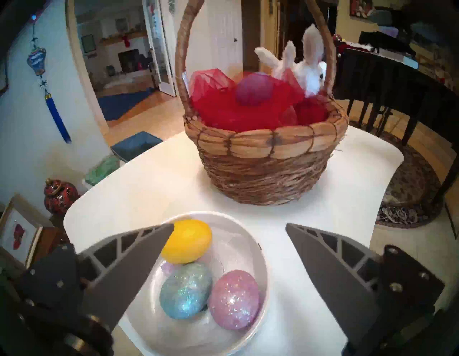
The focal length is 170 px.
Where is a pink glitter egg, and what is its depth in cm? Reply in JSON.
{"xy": [232, 299], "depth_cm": 12.4}
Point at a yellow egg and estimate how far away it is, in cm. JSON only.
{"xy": [187, 241], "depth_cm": 15.2}
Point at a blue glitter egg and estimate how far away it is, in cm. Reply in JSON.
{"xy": [185, 291], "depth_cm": 13.4}
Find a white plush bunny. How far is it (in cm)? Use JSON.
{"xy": [306, 71], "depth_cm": 25.1}
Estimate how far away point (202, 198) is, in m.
0.28
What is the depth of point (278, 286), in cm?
18.0
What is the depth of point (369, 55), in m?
0.74
